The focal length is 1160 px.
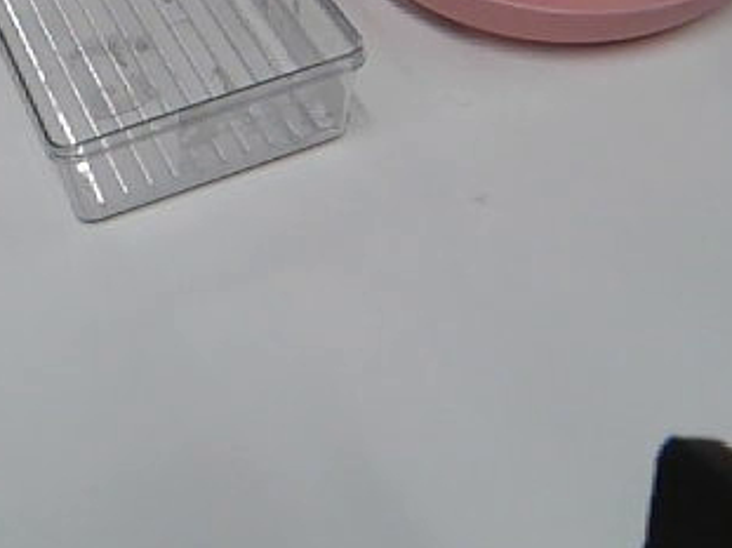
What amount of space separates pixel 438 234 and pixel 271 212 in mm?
67

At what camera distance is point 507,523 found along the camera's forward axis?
39.2 cm

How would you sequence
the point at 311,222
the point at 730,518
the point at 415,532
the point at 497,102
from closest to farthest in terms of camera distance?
the point at 730,518 < the point at 415,532 < the point at 311,222 < the point at 497,102

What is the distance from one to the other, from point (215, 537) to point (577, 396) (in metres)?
0.137

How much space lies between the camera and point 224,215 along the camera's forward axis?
0.468m

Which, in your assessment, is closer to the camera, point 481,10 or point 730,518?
point 730,518

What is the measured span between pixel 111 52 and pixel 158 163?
0.094 metres

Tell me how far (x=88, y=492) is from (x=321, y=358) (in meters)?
0.097

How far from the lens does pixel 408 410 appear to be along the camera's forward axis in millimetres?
416

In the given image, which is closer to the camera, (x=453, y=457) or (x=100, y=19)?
(x=453, y=457)

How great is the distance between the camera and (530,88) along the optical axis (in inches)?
20.45

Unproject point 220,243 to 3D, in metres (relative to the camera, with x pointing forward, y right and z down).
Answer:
(0.458, -0.058, -0.012)

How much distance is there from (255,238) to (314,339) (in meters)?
0.054

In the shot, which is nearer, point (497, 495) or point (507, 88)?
point (497, 495)

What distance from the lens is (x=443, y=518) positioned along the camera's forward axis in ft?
1.285

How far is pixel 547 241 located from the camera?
0.466 m

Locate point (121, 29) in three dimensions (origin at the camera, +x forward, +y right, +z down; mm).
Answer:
(535, -115, -116)

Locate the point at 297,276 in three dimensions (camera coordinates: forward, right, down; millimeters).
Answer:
(450, -26, 1)

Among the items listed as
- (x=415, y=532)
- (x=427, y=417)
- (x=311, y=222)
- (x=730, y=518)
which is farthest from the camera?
(x=311, y=222)

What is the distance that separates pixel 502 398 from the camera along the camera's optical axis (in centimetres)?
42.1

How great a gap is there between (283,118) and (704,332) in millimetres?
179

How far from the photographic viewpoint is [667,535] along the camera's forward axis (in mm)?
122

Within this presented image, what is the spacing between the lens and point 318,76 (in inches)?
17.94
